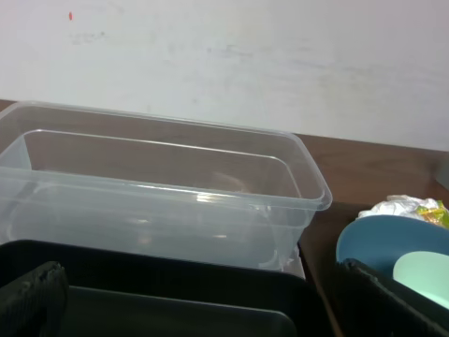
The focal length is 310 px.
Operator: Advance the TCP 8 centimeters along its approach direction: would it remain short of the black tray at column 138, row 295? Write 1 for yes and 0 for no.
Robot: 1
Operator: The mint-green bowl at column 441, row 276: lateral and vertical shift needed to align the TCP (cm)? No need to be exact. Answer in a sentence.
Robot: To point right at the mint-green bowl, I need to shift 23 centimeters to the right and 15 centimeters down.
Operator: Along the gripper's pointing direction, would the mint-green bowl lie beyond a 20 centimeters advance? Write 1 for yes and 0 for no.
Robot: 0
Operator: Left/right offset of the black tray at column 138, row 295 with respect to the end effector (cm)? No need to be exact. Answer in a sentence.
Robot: The off-center distance of the black tray at column 138, row 295 from the gripper centerline is 5 centimeters to the left.
